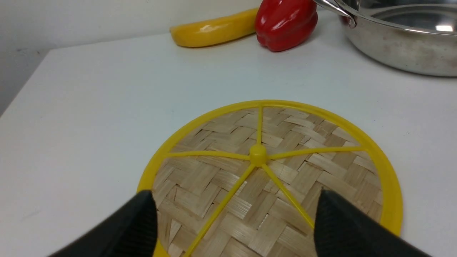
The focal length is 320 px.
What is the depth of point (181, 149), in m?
0.310
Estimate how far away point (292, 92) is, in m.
0.371
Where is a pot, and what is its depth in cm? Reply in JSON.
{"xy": [400, 30], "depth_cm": 32.3}
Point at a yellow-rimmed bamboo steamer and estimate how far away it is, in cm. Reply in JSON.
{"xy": [238, 173], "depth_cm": 26.4}
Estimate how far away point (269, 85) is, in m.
0.385
